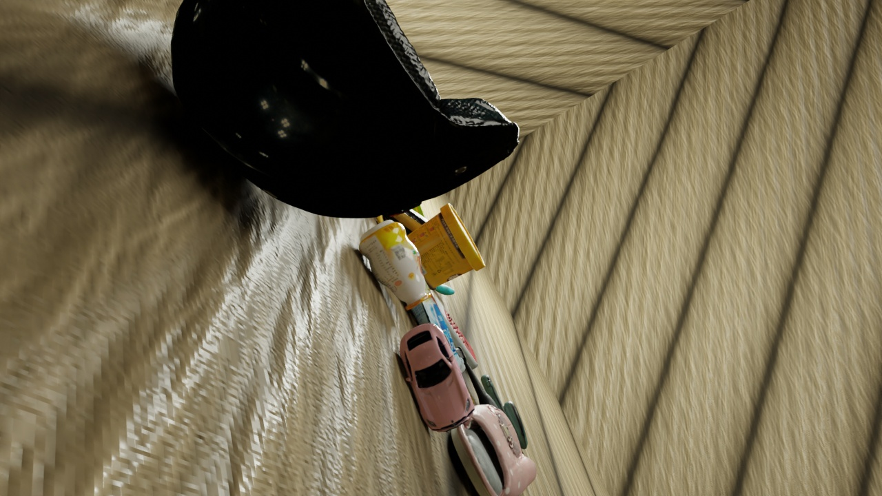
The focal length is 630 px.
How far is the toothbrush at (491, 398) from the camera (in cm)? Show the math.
Edges: (456, 351), (525, 430)
Physical span across the line of sight ≈ 15.6 cm
Apparent span = √((525 - 456)² + (430 - 351)²) = 105 px
Distance = focal length × physical span / apparent span = 630 × 15.6 / 105 = 93.6 cm
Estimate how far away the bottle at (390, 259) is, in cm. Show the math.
Edges: (374, 225), (420, 302)
Physical span across the line of sight ≈ 10.9 cm
Apparent span = √((420 - 374)² + (302 - 225)²) = 90 px
Distance = focal length × physical span / apparent span = 630 × 10.9 / 90 = 76.3 cm
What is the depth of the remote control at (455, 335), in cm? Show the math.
Edges: (432, 295), (477, 367)
Physical span across the line of sight ≈ 13.9 cm
Apparent span = √((477 - 432)² + (367 - 295)²) = 85 px
Distance = focal length × physical span / apparent span = 630 × 13.9 / 85 = 103.0 cm
